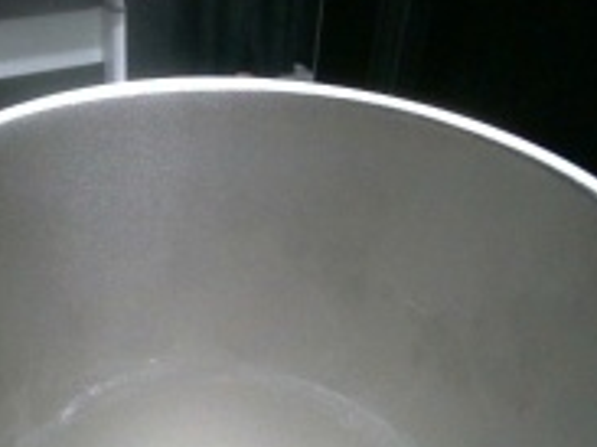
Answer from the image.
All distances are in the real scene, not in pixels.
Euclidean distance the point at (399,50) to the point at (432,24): 0.1 m
